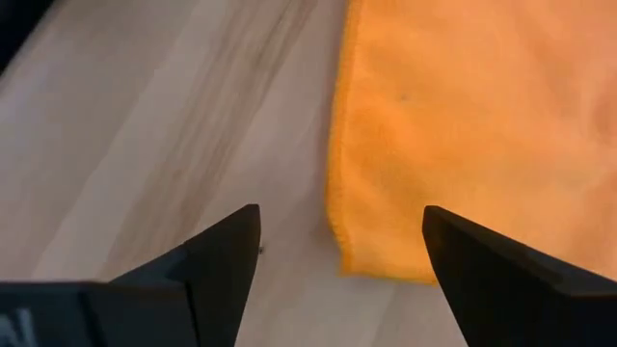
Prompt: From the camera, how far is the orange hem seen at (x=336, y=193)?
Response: 14.0 cm

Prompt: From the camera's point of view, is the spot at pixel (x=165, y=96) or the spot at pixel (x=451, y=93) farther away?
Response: The spot at pixel (x=451, y=93)

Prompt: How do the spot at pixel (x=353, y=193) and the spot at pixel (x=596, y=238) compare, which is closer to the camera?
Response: The spot at pixel (x=353, y=193)

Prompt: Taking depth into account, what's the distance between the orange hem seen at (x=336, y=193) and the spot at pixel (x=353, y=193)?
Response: 0.8 cm

